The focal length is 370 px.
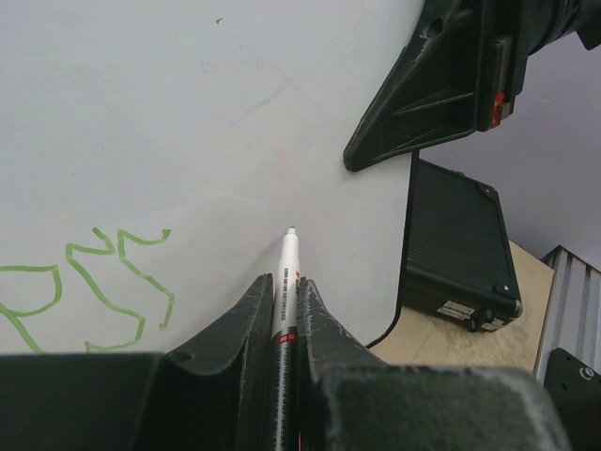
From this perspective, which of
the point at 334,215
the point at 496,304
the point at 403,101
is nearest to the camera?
the point at 403,101

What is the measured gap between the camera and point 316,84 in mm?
181

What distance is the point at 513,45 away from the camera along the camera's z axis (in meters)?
0.191

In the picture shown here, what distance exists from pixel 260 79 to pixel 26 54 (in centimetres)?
8.5

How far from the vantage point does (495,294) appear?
0.382m

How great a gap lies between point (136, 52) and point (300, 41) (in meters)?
0.071

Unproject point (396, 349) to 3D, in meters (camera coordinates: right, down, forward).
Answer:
(0.093, 0.126, 0.378)

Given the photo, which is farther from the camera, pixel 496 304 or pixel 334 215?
pixel 496 304

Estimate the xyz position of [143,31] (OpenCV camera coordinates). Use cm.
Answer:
(-6.0, -7.3, 13.4)

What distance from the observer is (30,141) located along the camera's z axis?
13.1 centimetres

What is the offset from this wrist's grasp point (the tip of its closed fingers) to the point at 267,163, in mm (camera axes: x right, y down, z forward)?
(-12, -58, 39)

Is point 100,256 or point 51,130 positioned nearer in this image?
point 51,130

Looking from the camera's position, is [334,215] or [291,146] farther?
[334,215]

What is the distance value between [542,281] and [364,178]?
422 mm

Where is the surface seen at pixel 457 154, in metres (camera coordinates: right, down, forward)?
(0.236, -0.116, 0.570)

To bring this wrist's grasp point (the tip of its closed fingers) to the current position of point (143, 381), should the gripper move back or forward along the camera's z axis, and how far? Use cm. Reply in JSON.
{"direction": "back", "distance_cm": 11.5}

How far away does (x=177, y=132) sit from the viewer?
15.7cm

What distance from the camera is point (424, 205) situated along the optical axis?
0.441 m

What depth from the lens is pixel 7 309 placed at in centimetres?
15.9

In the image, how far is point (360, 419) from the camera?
0.032m

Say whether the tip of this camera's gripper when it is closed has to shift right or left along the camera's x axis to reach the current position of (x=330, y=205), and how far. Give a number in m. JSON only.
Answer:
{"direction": "right", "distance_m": 0.022}

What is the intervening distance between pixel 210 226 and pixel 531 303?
46.0 cm

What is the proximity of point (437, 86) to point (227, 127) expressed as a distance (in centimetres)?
11.9

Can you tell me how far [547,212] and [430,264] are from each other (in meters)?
0.290

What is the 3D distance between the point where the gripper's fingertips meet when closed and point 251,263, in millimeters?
68

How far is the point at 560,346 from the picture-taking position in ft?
1.442

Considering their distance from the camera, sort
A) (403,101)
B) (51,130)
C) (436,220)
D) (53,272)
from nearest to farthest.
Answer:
(51,130), (53,272), (403,101), (436,220)
